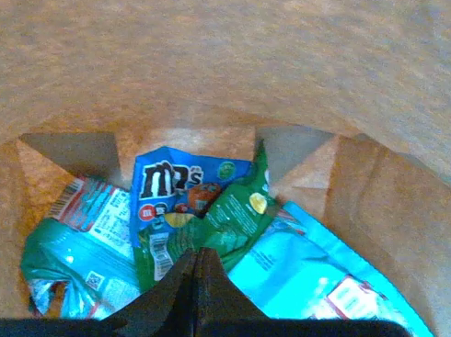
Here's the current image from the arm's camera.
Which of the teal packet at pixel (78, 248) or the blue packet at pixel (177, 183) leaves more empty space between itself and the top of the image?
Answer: the teal packet
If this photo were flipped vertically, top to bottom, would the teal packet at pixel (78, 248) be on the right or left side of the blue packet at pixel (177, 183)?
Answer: left
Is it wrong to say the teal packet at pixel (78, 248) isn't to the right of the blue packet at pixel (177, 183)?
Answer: no
